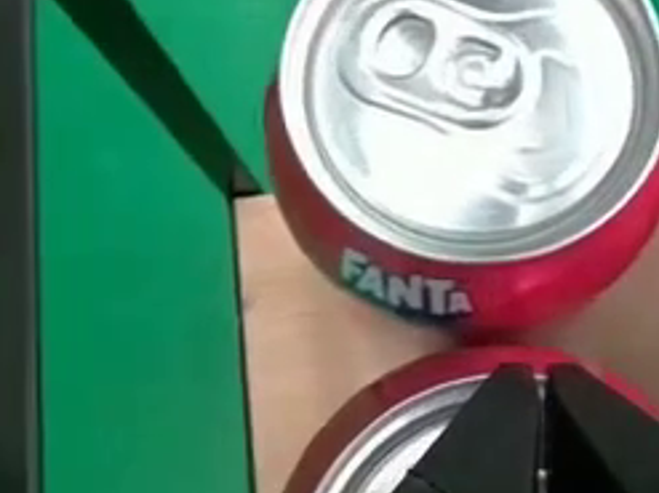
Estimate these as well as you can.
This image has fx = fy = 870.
What's the spatial distance between pixel (118, 417) and pixel (369, 342)?
A. 50 millimetres B. 27 millimetres C. 95 millimetres
C
Pixel (118, 422) nearer to the lens than pixel (345, 174)?
A. Yes B. No
B
How far does the camera sit from pixel (20, 115)?
A. 220 millimetres B. 112 millimetres C. 308 millimetres D. 157 millimetres
B
I'd like the distance from the camera to pixel (369, 342).
A. 359 millimetres B. 233 millimetres
B
From this vantage point, how far off is pixel (118, 417)?
A. 62 millimetres B. 283 millimetres C. 103 millimetres D. 171 millimetres
B
